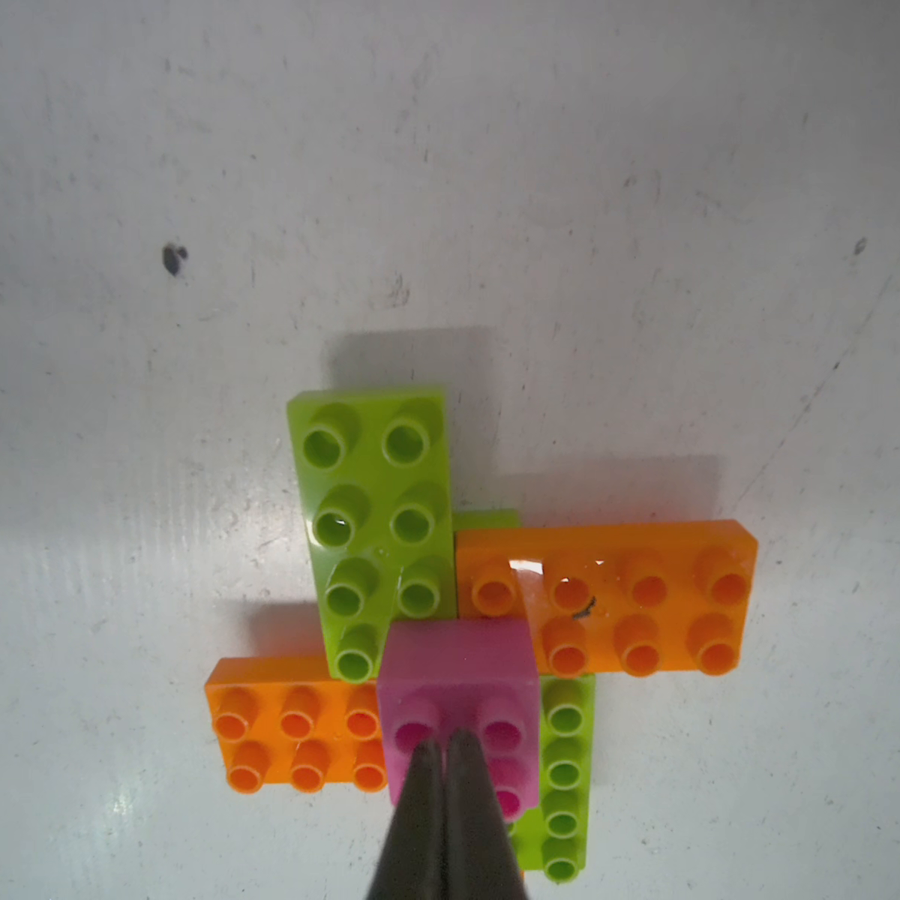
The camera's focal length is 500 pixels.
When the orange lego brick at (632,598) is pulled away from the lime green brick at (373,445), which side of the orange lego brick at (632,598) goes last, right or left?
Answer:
Left
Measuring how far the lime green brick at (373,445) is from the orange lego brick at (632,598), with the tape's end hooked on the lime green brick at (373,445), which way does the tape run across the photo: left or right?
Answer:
Right
